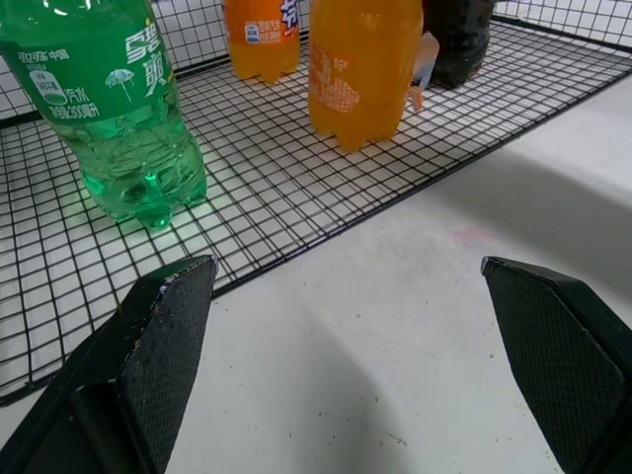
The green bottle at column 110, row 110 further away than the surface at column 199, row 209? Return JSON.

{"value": false}

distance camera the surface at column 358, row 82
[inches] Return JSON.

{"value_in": 8.5}

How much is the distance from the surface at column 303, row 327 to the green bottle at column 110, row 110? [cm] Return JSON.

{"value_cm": 12.3}

